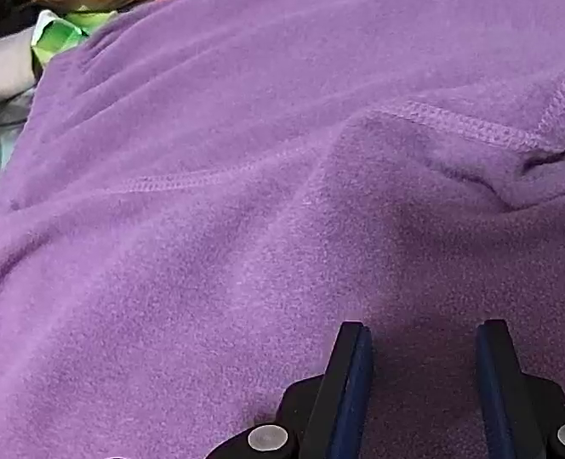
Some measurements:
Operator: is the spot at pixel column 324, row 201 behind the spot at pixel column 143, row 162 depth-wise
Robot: no
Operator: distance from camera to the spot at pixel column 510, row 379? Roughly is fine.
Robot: The spot at pixel column 510, row 379 appears at a camera distance of 3in.
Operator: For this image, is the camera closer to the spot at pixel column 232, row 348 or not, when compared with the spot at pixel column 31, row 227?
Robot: yes
